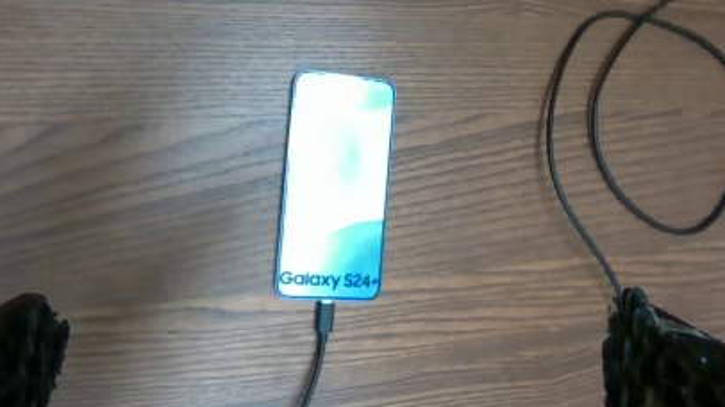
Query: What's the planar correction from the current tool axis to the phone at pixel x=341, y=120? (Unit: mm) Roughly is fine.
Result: right: 1 mm and down: 110 mm
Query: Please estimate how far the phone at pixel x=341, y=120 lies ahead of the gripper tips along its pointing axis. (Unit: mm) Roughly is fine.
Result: 303 mm
